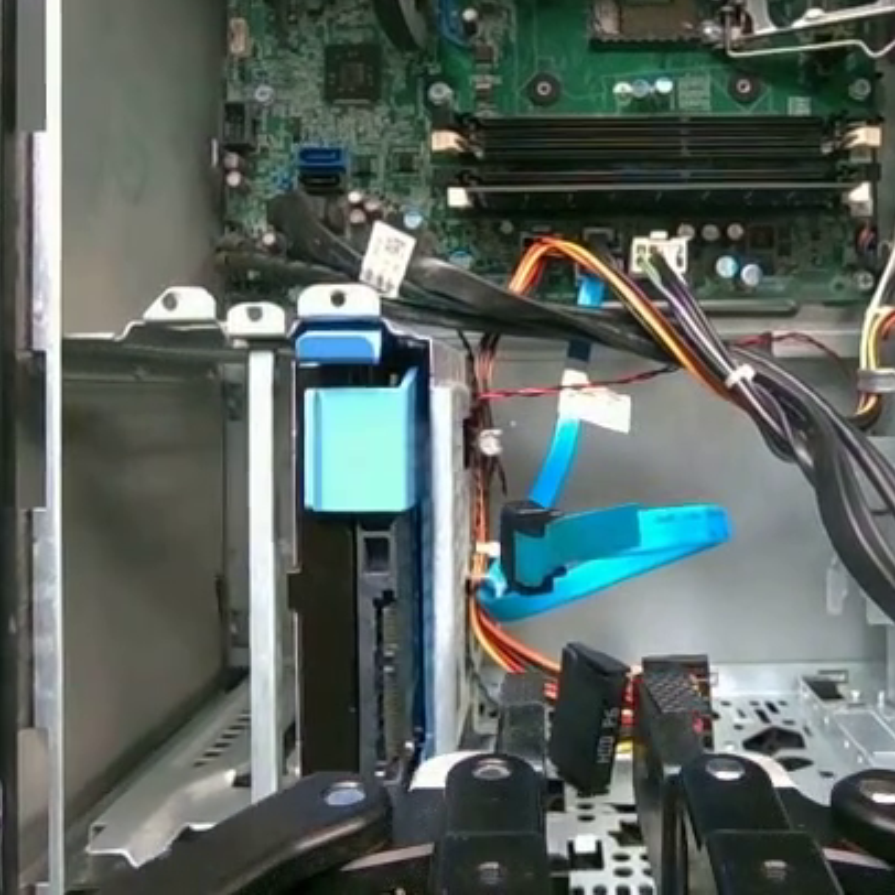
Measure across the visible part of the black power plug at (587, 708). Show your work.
Physical span ~ 2.5 cm
Edges: (575, 787), (597, 652)
Apparent span = sqrt((597 - 575)**2 + (787 - 652)**2) = 137 px
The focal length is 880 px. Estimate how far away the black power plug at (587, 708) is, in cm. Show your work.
Depth = focal length * physical span / apparent span = 880 * 2.5 / 137 = 16.1 cm
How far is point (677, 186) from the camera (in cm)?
29.2
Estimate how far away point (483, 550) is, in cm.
26.2
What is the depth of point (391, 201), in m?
0.326
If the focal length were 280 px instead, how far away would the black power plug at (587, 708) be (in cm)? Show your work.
Depth = focal length * physical span / apparent span = 280 * 2.5 / 137 = 5.1 cm
